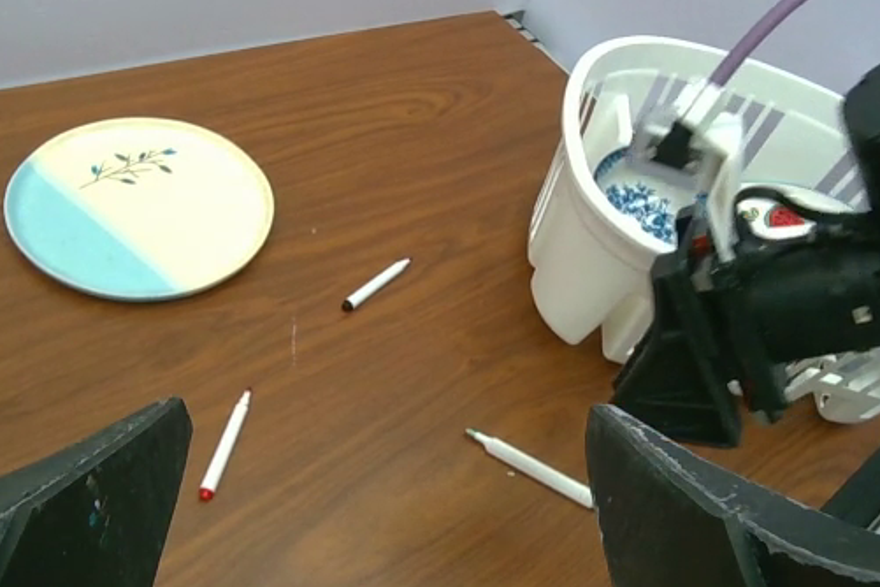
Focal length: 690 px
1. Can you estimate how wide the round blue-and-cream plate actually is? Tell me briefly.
20.8 cm
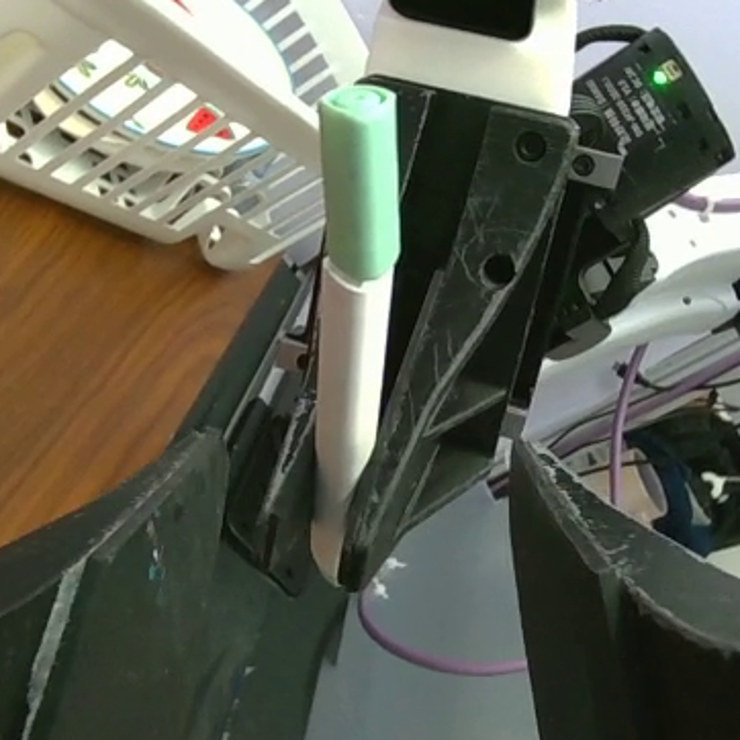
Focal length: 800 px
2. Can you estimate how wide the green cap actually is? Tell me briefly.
1.2 cm
